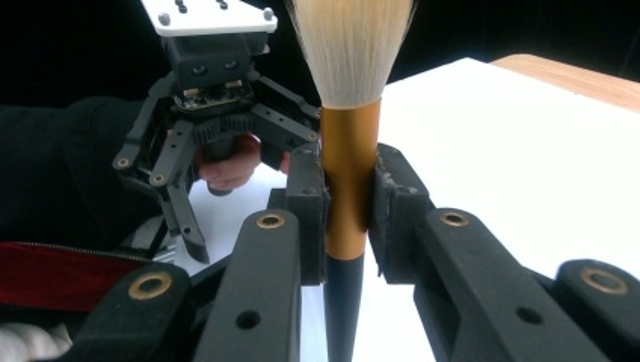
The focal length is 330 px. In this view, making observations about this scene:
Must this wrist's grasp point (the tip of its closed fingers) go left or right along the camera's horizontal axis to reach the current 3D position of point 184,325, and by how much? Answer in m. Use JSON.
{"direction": "left", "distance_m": 0.033}

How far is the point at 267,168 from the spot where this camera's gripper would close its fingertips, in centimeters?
31.4

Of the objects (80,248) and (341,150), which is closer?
(341,150)

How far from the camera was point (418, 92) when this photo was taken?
19.17 inches

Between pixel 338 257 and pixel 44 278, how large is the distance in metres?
0.305

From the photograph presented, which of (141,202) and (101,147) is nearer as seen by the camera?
(101,147)

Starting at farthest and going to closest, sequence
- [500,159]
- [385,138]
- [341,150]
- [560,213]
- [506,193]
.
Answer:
[385,138] > [500,159] > [506,193] > [560,213] > [341,150]

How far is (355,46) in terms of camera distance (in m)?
0.078

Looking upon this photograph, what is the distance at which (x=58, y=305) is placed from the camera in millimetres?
289

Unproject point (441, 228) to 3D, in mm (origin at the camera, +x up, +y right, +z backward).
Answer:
(-11, 27, -73)

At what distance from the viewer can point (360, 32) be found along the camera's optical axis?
0.076 m

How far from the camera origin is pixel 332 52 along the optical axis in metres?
0.079

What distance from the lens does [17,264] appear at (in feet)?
0.879

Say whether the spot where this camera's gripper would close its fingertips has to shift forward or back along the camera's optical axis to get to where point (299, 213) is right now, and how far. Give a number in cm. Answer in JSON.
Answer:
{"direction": "back", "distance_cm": 3.1}

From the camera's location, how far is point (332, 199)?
100 mm

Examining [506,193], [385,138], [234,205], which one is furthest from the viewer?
[385,138]

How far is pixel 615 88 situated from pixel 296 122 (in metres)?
0.450

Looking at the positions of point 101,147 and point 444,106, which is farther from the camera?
point 444,106

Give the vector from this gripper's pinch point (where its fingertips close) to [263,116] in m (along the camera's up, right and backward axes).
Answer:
(0.048, -0.045, -0.101)

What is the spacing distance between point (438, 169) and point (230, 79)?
22.9 centimetres

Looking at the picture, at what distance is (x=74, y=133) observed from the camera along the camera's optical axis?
0.272 m

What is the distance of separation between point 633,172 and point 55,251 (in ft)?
1.654

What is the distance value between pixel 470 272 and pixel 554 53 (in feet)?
4.971

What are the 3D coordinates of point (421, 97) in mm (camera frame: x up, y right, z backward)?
(121, 148, -474)

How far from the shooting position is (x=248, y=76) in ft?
0.740

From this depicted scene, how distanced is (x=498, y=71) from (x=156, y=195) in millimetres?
497

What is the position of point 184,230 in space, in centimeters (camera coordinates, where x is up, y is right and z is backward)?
(-2.4, -6.6, -16.1)
